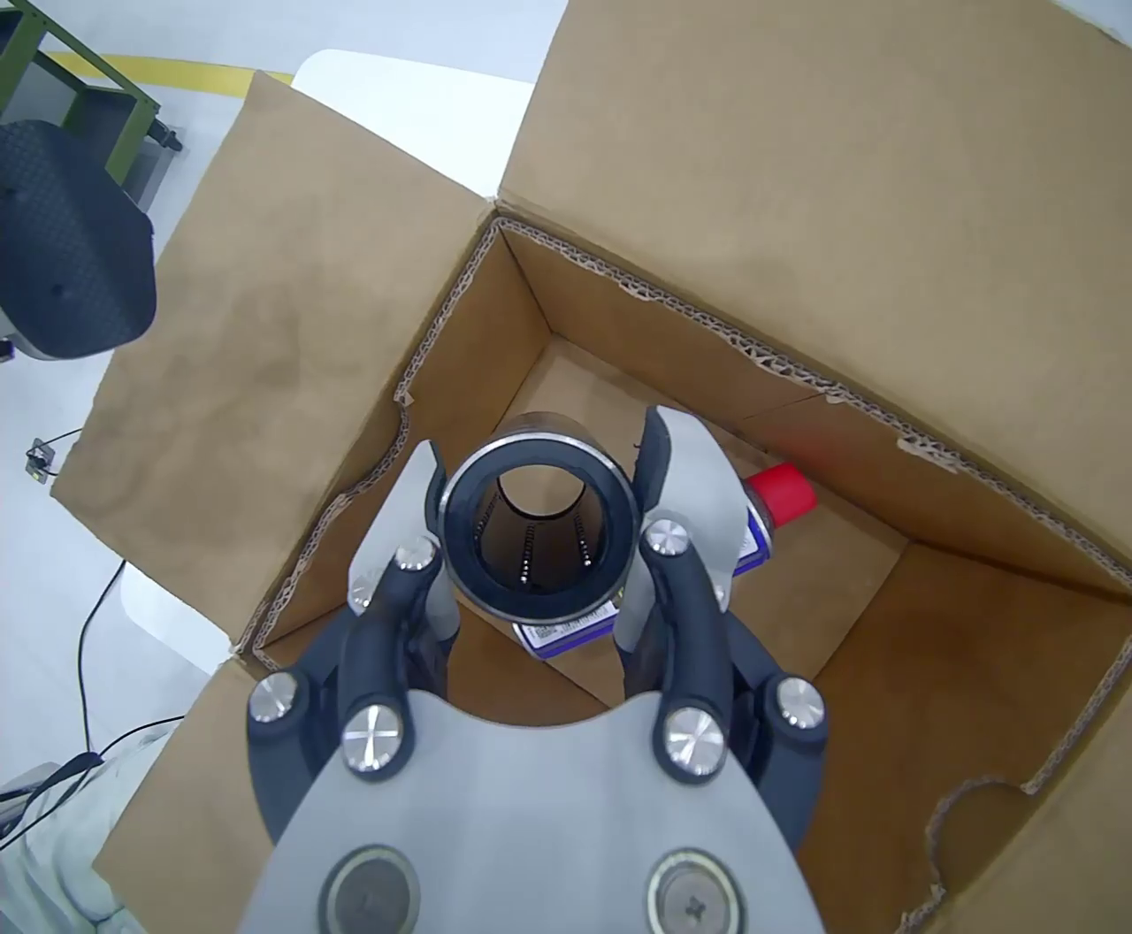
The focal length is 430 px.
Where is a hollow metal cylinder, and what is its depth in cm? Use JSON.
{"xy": [552, 543], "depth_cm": 12.8}
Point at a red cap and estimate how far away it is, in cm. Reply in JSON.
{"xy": [783, 491], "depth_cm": 24.7}
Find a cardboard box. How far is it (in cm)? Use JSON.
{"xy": [851, 232], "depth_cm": 13.0}
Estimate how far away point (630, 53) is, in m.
0.137
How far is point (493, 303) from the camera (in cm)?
20.3
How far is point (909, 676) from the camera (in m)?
0.218
